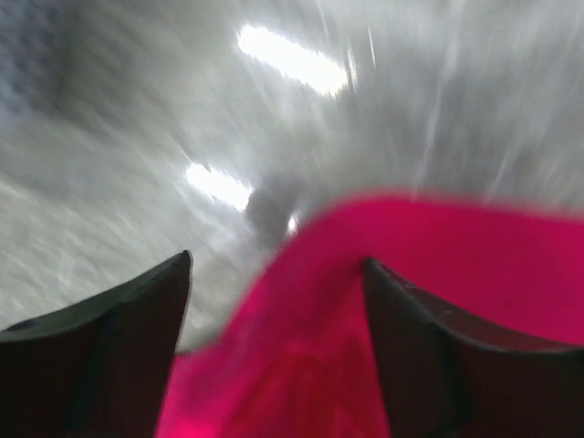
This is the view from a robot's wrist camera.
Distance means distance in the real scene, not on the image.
As the crow flies, the spot at (487, 34) to the spot at (137, 259) is 8 inches.
The camera sees the spot at (137, 259) at a depth of 8 inches.
The spot at (176, 228) is at a depth of 8 inches.
The direct distance between the spot at (537, 239) and the spot at (176, 228) works out to 7 inches.
Comparing how far the spot at (548, 219) and the spot at (377, 336) are from the camera, the nearer is the spot at (377, 336).
The real-world distance between the spot at (548, 219) and the spot at (377, 336) is approximately 4 inches.
From where the picture was taken, the spot at (263, 214) is about 7 inches away.
